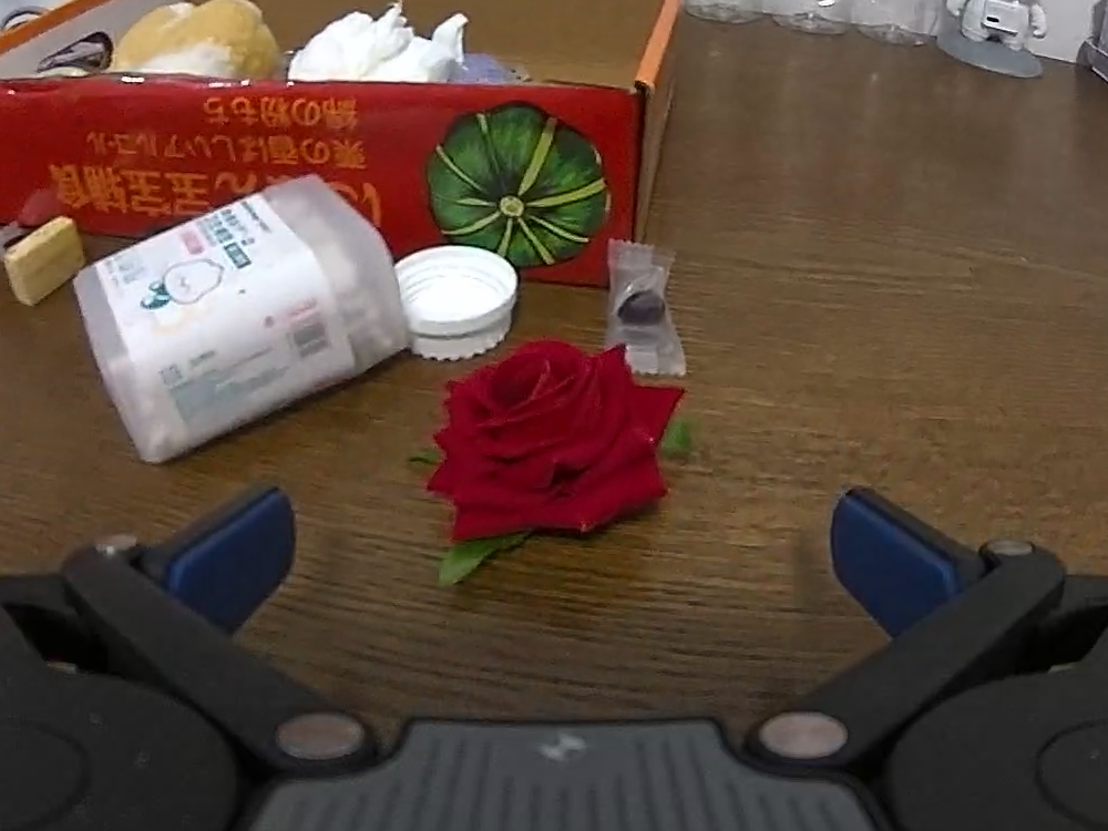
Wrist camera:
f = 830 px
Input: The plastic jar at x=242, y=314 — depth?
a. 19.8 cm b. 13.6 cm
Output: a
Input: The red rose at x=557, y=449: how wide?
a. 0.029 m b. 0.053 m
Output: b
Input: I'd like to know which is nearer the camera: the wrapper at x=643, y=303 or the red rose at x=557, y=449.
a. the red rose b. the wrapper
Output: a
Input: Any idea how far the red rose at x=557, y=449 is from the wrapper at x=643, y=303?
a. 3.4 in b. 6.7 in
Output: a
